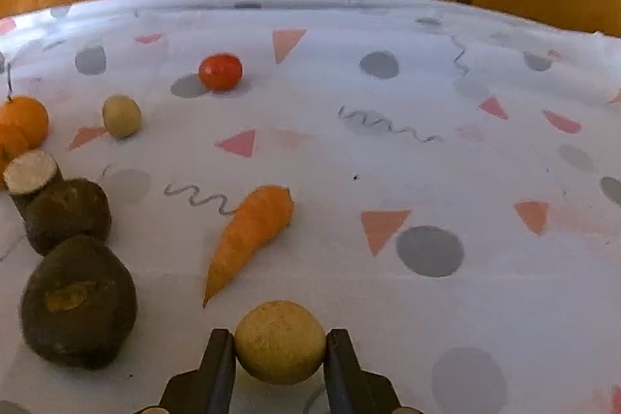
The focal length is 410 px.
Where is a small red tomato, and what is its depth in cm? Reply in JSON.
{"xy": [219, 71], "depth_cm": 25.9}
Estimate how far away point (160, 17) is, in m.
0.361
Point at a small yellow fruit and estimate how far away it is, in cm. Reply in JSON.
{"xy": [281, 344], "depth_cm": 10.7}
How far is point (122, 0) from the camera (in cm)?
37.8
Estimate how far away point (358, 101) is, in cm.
25.6
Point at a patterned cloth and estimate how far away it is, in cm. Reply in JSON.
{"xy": [519, 226], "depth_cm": 17.6}
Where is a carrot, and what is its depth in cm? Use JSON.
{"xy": [263, 214], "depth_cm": 16.8}
